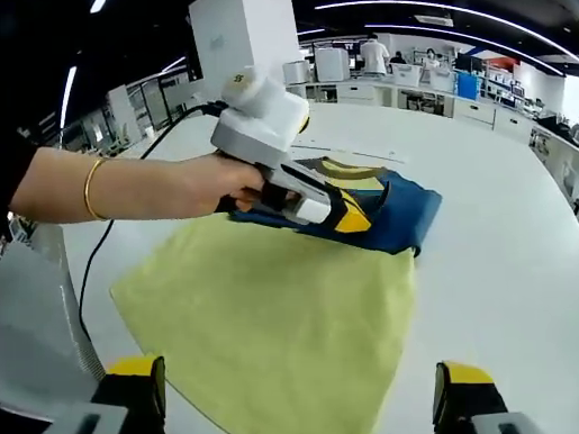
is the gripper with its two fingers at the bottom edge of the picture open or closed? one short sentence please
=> it's open, with its two fingers spread wide apart.
closer to camera: the spot at [209, 398] or the spot at [356, 123]?
=> The spot at [209, 398].
Depth reading at the spot seen at [273, 334]? Round it.
=> 19 centimetres.
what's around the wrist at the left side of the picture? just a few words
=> a gold-coloured bangle
Who is nearer to the camera, the dark blue garment seen at [398, 214] or the spot at [444, 102]?
=> The dark blue garment seen at [398, 214].
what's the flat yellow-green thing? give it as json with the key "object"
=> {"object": "piece of fabric"}
